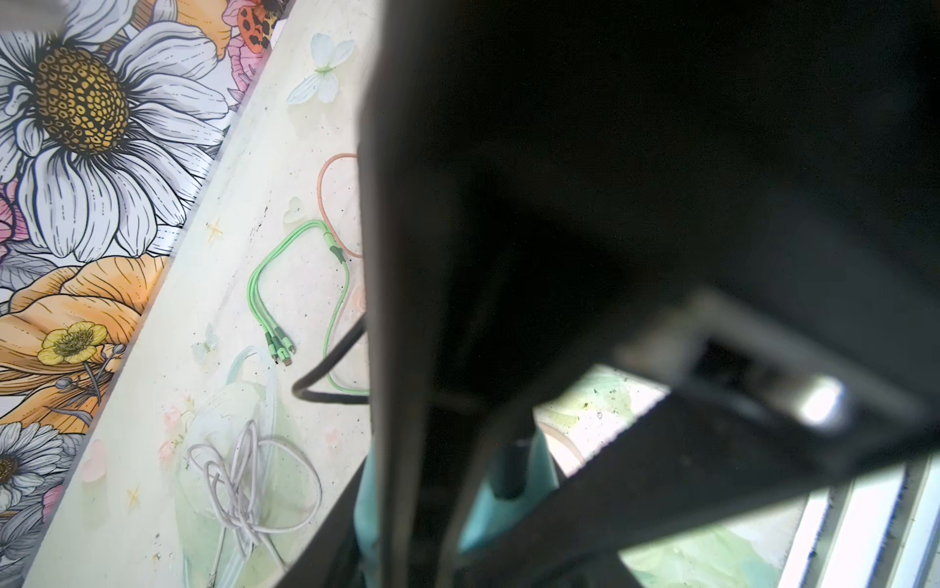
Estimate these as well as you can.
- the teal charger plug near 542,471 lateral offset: right 0.7 inches
